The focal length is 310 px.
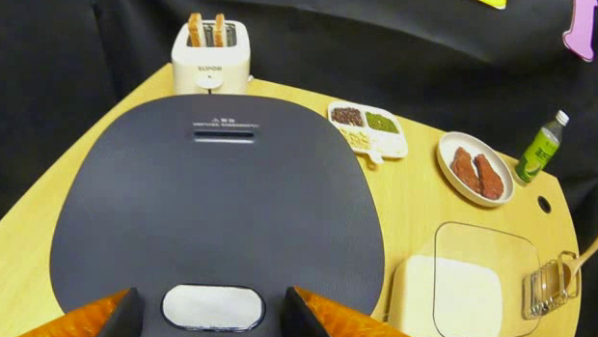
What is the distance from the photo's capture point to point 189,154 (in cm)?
19.5

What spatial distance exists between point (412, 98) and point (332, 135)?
58.4 cm

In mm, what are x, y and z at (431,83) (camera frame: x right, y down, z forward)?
(340, -230, 691)

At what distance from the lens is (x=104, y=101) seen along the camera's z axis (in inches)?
29.77

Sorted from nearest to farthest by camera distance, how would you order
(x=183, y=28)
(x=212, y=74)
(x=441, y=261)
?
1. (x=441, y=261)
2. (x=212, y=74)
3. (x=183, y=28)

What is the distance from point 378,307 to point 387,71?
58.0 cm

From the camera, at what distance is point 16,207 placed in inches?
11.38

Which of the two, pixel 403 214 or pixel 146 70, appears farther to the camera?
pixel 146 70

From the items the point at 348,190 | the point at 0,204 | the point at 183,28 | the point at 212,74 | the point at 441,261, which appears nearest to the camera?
the point at 348,190

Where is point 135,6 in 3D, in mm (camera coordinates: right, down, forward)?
(-375, -468, 587)

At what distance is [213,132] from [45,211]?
29.9cm

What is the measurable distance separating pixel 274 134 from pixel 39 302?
327 millimetres

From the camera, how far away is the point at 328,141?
22.8 cm

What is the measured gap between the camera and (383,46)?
2.100 feet

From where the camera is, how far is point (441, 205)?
1.530 feet

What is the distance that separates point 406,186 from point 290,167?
33.5 centimetres

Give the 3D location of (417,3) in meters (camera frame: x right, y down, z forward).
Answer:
(0.289, -0.401, 0.558)

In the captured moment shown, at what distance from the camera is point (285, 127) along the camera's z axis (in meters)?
0.230

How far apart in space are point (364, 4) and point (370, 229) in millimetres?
600

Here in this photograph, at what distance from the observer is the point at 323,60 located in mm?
676

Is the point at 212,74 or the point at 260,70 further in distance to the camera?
the point at 260,70

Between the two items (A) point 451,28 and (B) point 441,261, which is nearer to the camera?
(B) point 441,261

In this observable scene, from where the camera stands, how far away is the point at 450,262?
334mm
